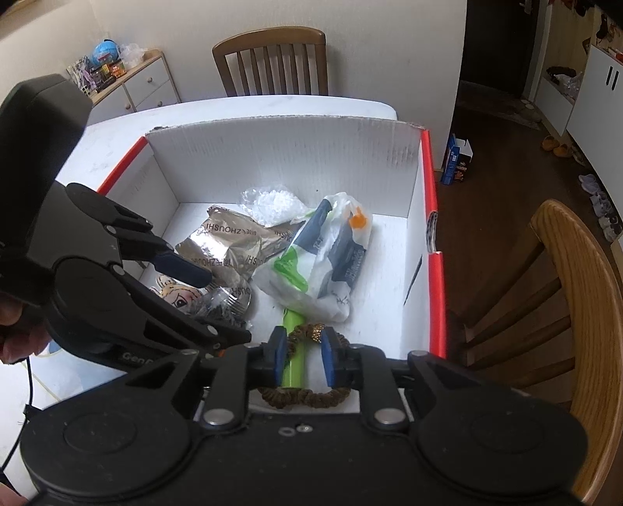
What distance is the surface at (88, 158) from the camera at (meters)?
0.498 meters
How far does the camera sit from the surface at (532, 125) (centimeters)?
164.5 centimeters
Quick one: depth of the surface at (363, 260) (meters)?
0.266 meters
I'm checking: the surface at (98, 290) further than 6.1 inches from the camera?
no
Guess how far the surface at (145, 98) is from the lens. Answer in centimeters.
97.9 centimeters
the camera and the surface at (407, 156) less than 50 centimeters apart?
yes
